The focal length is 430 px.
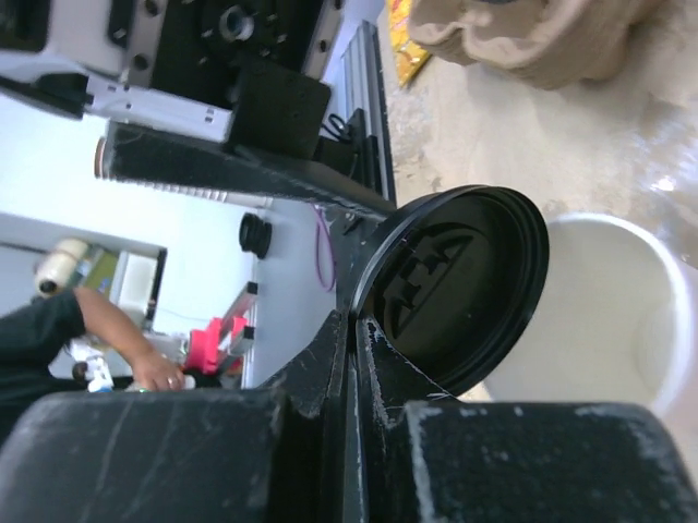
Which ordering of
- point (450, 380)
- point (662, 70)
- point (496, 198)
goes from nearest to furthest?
point (496, 198) < point (450, 380) < point (662, 70)

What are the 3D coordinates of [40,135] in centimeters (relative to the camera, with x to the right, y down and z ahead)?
(-178.5, -74.7, 238.8)

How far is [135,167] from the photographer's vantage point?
0.165 m

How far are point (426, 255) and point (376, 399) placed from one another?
8.8cm

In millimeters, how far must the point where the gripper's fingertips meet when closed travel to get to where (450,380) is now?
55

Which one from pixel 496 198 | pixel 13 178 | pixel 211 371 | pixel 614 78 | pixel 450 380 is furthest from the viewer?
pixel 13 178

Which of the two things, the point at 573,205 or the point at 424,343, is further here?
the point at 573,205

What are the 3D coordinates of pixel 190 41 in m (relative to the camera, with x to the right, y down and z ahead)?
(-0.071, -0.096, 0.181)

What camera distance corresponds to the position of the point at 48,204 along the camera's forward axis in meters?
2.298

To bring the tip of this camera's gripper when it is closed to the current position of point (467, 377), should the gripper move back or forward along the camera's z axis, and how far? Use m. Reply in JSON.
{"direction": "forward", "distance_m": 0.026}

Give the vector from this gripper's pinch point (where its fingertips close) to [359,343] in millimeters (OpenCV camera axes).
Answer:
(2, 1, -40)

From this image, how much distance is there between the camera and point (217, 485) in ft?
0.097

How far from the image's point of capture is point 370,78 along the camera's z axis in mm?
662

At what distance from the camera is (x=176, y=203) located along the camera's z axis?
2.613 metres

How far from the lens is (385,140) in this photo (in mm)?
576

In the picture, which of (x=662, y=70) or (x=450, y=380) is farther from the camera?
(x=662, y=70)

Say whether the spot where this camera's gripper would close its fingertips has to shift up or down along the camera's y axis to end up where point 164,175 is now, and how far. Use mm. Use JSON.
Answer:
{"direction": "up", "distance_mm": 55}

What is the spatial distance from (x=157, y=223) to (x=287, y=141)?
2.591m

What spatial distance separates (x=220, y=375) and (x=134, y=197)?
1829 millimetres

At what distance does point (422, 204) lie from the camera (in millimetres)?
145

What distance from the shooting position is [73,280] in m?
2.258

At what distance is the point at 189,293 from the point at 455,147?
2306mm

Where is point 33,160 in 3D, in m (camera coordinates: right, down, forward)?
(-1.785, -0.592, 2.331)

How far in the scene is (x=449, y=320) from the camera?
0.567 ft

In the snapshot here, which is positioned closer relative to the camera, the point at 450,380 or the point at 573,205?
the point at 450,380

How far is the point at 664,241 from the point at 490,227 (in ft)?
0.462

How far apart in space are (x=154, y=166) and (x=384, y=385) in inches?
5.38
